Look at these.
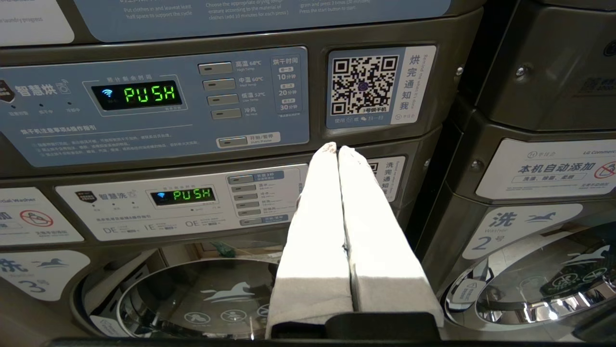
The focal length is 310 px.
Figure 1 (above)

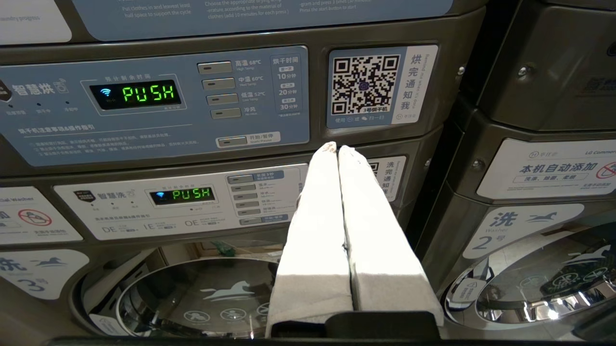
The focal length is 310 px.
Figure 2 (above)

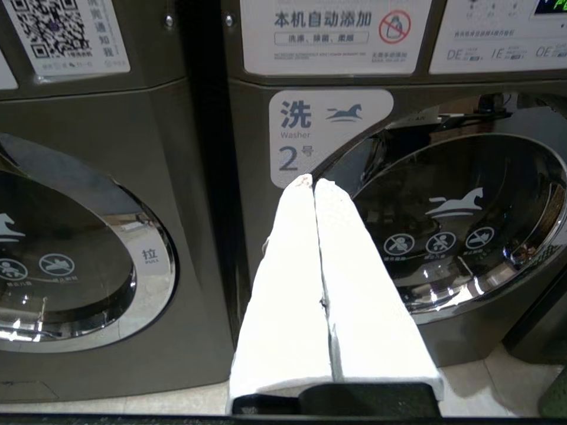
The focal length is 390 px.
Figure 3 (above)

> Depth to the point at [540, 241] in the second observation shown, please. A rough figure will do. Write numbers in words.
Fifty-eight centimetres
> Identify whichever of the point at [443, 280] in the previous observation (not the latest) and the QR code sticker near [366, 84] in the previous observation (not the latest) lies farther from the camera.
The point at [443, 280] in the previous observation (not the latest)
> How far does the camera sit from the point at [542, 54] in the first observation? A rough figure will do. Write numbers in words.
Thirty-two centimetres
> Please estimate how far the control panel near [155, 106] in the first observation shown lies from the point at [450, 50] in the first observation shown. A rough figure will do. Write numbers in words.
Twenty-nine centimetres
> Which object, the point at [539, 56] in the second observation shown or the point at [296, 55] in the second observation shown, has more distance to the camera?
The point at [539, 56] in the second observation shown
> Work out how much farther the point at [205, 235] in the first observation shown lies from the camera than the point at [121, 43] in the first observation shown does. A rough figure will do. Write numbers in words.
Nineteen centimetres
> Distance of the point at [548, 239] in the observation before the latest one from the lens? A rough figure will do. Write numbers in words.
Fifty-eight centimetres
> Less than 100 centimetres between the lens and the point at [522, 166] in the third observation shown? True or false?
True
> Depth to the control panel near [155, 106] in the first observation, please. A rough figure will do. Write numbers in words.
Twenty-nine centimetres
